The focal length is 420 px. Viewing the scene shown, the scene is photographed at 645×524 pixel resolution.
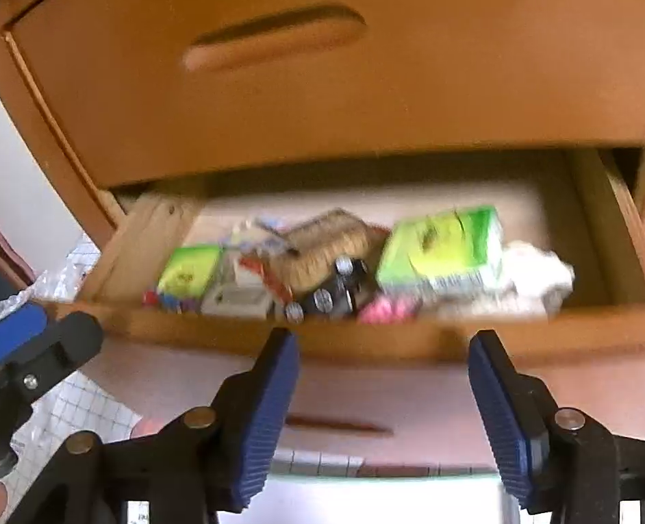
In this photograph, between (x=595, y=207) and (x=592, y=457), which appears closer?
(x=592, y=457)

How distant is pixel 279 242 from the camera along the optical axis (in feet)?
1.03

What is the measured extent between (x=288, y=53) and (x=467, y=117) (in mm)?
99

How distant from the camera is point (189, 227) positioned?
1.262 ft

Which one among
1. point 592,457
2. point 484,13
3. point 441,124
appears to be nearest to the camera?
point 592,457

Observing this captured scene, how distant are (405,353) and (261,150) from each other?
158 millimetres

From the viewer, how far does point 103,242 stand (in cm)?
35.7

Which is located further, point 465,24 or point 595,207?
point 595,207

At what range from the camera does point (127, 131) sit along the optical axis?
0.863ft

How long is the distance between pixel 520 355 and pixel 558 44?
0.14 meters

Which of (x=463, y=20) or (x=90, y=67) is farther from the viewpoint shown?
(x=90, y=67)

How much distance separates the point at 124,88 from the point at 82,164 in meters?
0.10

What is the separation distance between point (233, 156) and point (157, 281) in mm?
148

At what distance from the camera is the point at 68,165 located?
298 millimetres

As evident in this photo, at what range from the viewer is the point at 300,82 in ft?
0.68

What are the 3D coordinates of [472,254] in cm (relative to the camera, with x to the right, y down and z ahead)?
(8.4, -0.3, 22.7)

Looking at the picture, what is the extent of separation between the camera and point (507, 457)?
0.08 m

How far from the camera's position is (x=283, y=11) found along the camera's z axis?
17.9cm

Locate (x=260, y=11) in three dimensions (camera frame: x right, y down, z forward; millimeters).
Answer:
(-34, -122, 181)

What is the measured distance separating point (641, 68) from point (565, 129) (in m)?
0.06

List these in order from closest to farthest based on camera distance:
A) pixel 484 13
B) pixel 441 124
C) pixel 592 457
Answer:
pixel 592 457, pixel 484 13, pixel 441 124

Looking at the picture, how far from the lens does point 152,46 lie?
20.8 cm

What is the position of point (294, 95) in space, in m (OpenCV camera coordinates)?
(-0.016, -0.089, 0.216)
